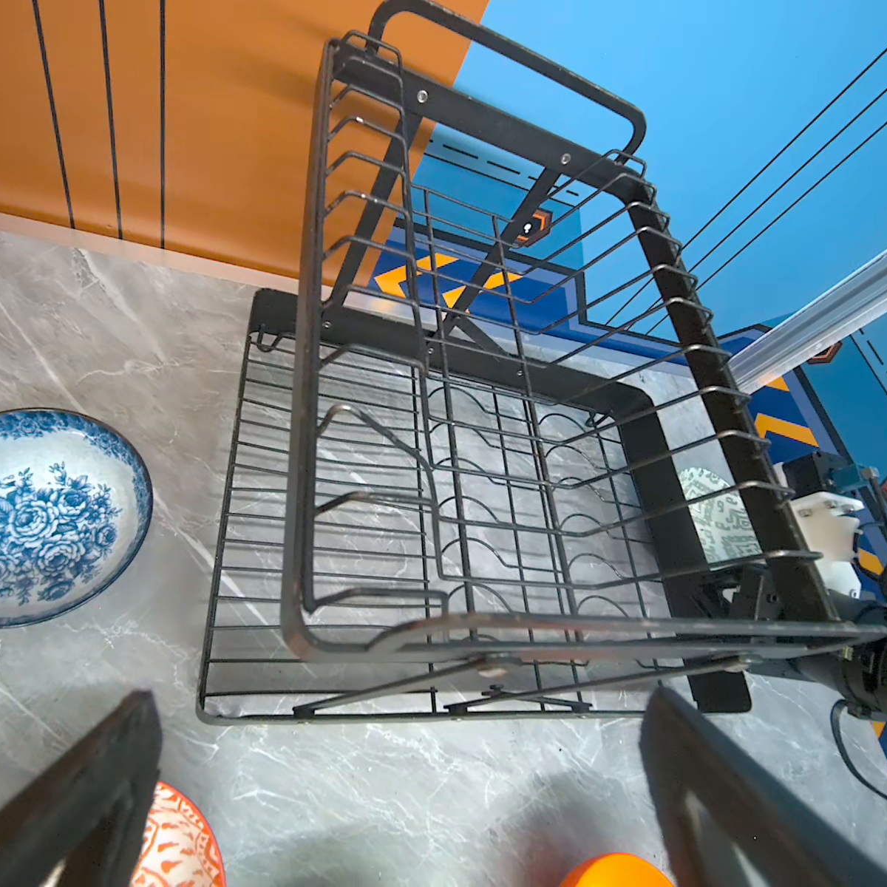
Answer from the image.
Align with the floral bowl at (21, 506): left or right? Reply in plain English. That's left.
What's the z-distance of the floral bowl at (21, 506) from the camera? [m] Reply in plain English. Maybe 0.309 m.
